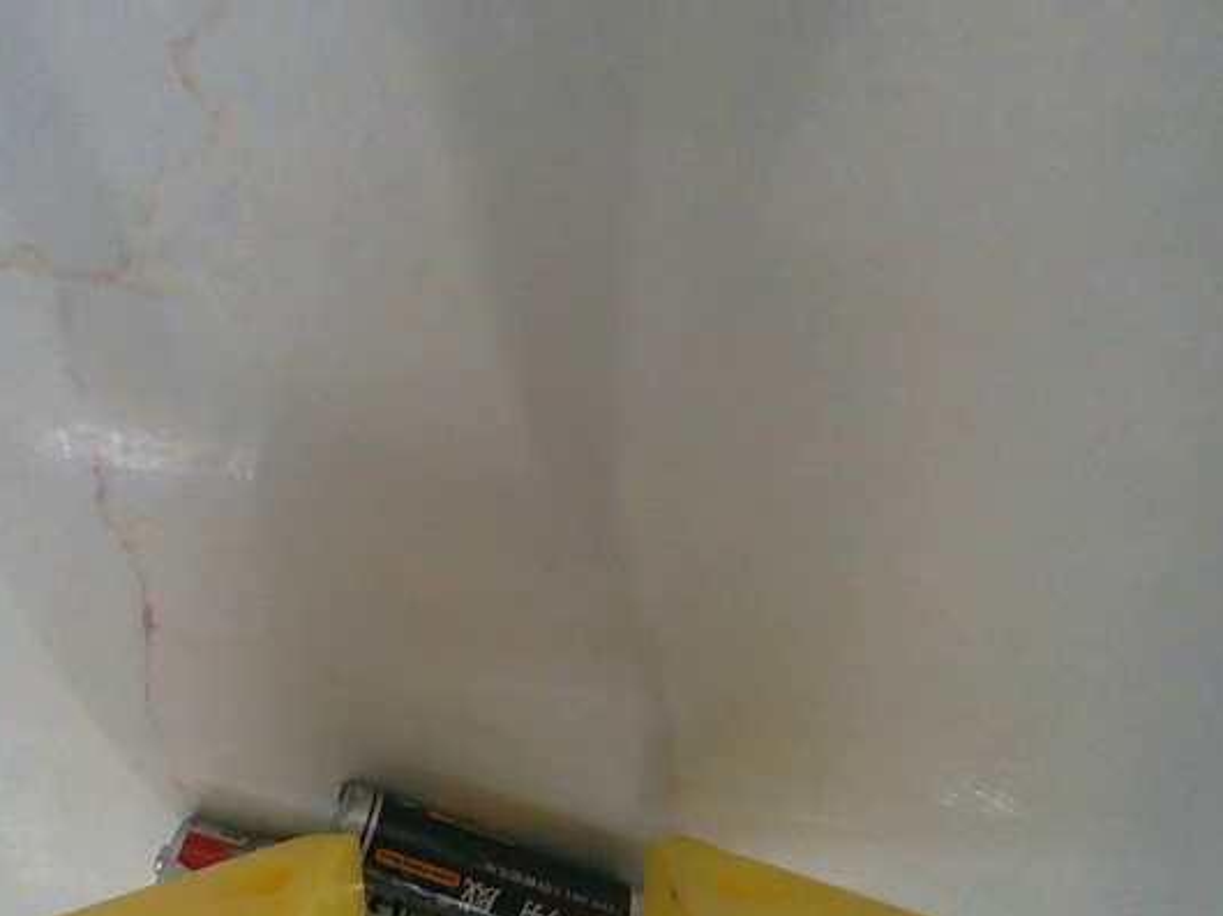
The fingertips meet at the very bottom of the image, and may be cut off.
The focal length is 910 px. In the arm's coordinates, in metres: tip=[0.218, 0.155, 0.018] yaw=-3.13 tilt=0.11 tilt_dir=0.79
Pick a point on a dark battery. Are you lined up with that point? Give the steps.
Dark battery: at (428, 854)
Going straight down, the gripper lands at: (506, 857)
Error right in the picture: about -0.009 m
Error up in the picture: about 0.000 m
Picture right, in the arm's axes = (cos(yaw), sin(yaw)) = (cos(-3.13), sin(-3.13)) = (-1.000, -0.012)
Picture up, in the arm's axes = (-sin(yaw), cos(yaw)) = (0.012, -1.000)
Move = error right * picture right + error up * picture up = -0.009 * (-1.000, -0.012) + 0.000 * (0.012, -1.000) = (0.009, 0.000) m
Goal = tip + move = (0.218, 0.155) + (0.009, 0.000) = (0.227, 0.155) m
Length of the move = sqrt(0.009^2 + 0.000^2) = 0.009 m
Lined up (within 0.02 m)? 0.009 < 0.02, so yes
